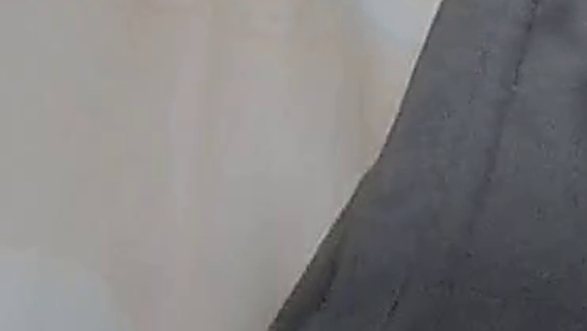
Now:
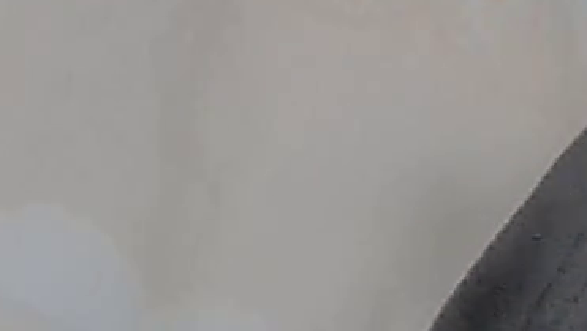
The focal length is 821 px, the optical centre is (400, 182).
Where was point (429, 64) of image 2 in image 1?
out of view
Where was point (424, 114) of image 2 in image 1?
out of view
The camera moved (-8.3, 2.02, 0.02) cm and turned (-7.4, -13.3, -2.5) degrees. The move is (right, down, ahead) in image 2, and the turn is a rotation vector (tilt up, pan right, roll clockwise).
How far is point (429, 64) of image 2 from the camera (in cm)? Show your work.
In image 1: out of view, so can't triangulate
Depth ≈ 11.1 cm
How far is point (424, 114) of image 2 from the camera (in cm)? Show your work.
In image 1: out of view, so can't triangulate
Depth ≈ 11.0 cm
